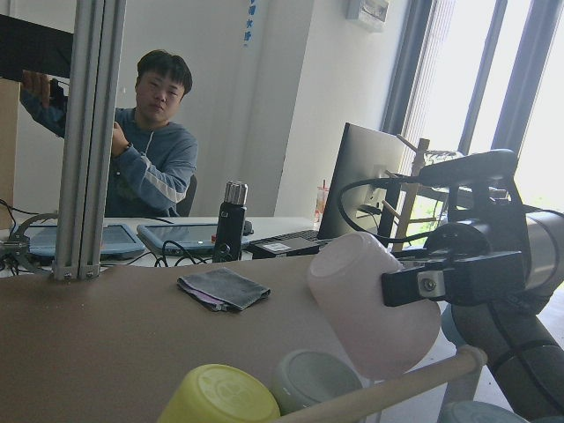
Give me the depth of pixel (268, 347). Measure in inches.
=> 22.6
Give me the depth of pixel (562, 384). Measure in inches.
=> 15.3
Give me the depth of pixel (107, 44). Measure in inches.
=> 23.7
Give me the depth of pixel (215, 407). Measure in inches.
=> 7.9
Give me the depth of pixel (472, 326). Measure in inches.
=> 18.0
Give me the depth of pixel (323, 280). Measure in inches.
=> 11.2
